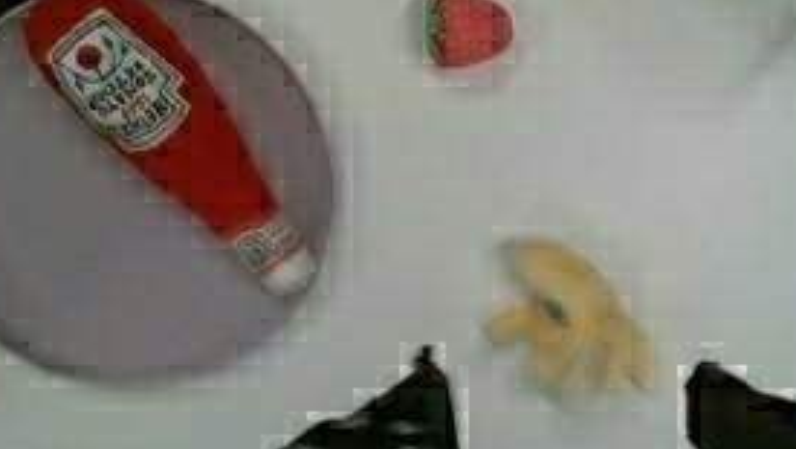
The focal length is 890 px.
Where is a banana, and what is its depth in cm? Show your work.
Position in the image: (574, 322)
Edge pixels: (524, 286), (645, 389)
Size in pixels = sqrt((645 - 524)^2 + (389 - 286)^2) = 159 px
Physical size: about 10.5 cm
Distance from the camera = focal length * physical size / size in pixels = 890 * 10.5 / 159 = 58.8 cm
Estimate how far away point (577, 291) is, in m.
0.578
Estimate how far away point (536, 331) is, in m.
0.578
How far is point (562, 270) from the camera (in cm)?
57.7
